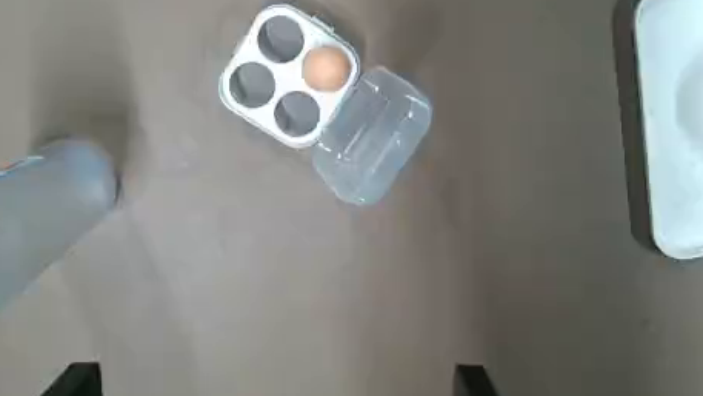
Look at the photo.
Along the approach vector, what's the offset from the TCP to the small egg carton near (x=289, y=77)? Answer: 37.6 cm
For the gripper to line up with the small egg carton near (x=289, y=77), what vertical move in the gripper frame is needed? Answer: 9.2 cm up
